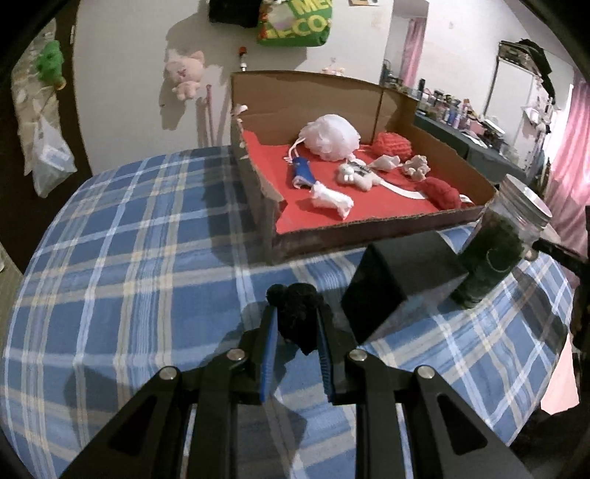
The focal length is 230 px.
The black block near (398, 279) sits 4.2 inches from the camera.
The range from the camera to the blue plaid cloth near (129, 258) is 6.9 inches.
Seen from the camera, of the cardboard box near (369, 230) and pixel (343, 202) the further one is pixel (343, 202).
